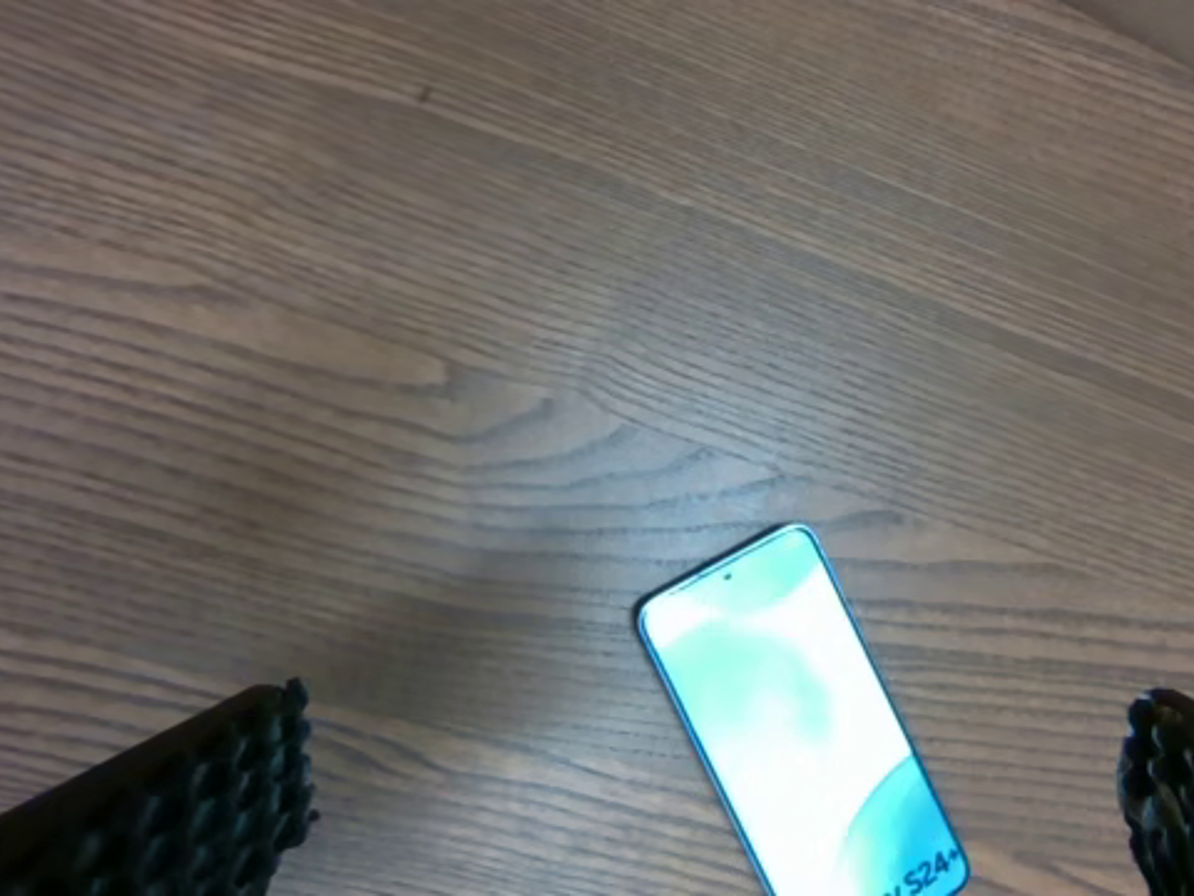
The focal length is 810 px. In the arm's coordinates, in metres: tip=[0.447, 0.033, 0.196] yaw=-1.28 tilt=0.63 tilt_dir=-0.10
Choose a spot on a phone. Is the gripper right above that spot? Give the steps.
Phone: pixel (752, 638)
Going straight down, the gripper lands at: (536, 607)
Error right in the image ≈ 0.078 m
Error up in the image ≈ -0.012 m
Image right, in the arm's axes = (cos(yaw), sin(yaw)) = (cos(-1.28), sin(-1.28)) = (0.287, -0.958)
Image up, in the arm's axes = (-sin(yaw), cos(yaw)) = (0.958, 0.287)
Move = error right × image right + error up × image up = 0.078 × (0.287, -0.958) + (-0.012) × (0.958, 0.287) = (0.011, -0.078) m
New position = tip + move = (0.447, 0.033) + (0.011, -0.078) = (0.458, -0.045) m
Length of the move = √(0.011² + (-0.078)²) = 0.079 m
Lined up (within 0.02 m)? 0.079 ≥ 0.02, so no
